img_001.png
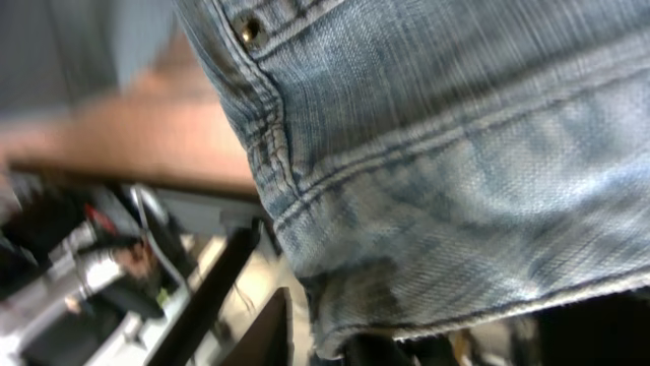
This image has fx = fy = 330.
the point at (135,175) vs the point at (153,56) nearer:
The point at (153,56)
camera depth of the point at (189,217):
31.3 cm
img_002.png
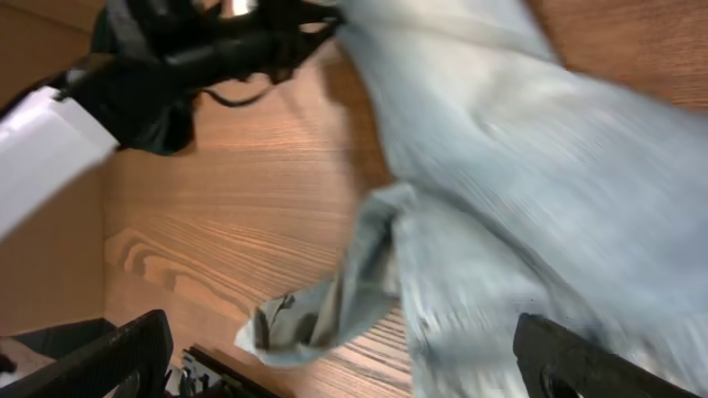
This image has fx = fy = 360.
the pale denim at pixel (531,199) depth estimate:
29.8 cm
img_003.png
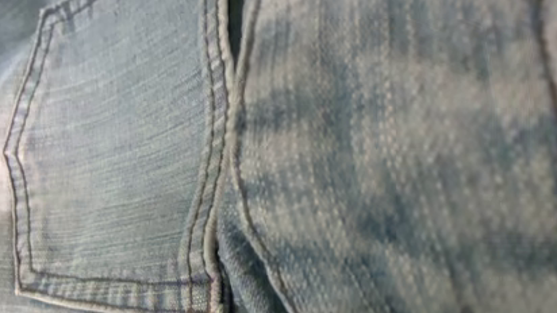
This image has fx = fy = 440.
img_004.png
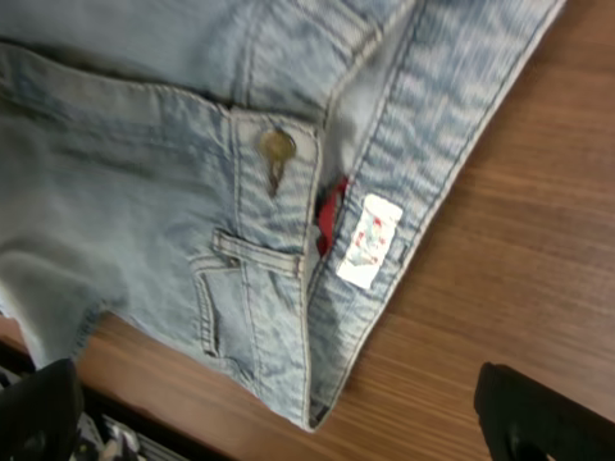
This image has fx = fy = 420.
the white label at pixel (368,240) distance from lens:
20.3 cm
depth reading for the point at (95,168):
23.9 cm
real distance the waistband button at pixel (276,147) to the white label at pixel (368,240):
6.2 cm
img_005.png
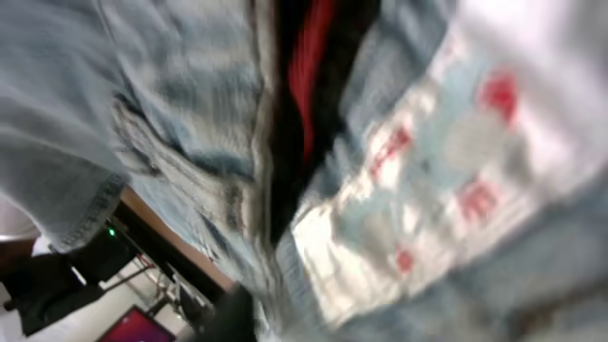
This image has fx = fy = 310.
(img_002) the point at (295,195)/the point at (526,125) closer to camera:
The point at (526,125)
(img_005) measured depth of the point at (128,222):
41.0 cm
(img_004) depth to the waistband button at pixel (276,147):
18.8 cm
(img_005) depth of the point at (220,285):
34.5 cm
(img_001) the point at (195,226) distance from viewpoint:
32.0 cm
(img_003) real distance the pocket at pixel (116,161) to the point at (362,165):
10.8 cm
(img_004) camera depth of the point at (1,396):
6.9 cm
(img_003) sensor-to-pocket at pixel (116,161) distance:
15.6 cm
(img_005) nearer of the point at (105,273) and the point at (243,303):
The point at (243,303)
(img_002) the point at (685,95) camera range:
25.6 cm
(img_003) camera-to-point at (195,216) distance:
12.3 cm
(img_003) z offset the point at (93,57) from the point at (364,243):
9.7 cm
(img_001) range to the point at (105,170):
35.8 cm
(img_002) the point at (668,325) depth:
25.5 cm
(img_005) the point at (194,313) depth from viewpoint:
37.8 cm
